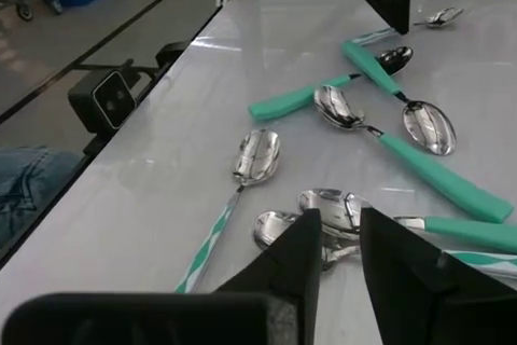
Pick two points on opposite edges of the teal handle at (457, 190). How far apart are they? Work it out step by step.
Physical size ~ 9.2 cm
Edge pixels: (392, 151), (505, 218)
Size in pixels = sqrt((505 - 392)**2 + (218 - 151)**2) = 131 px
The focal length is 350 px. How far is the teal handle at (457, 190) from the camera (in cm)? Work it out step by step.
Distance = focal length * physical size / size in pixels = 350 * 9.2 / 131 = 24.6 cm
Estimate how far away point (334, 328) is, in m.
0.193
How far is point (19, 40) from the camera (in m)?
2.656
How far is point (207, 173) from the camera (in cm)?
28.6
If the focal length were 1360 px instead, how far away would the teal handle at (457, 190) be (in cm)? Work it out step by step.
Distance = focal length * physical size / size in pixels = 1360 * 9.2 / 131 = 95.5 cm
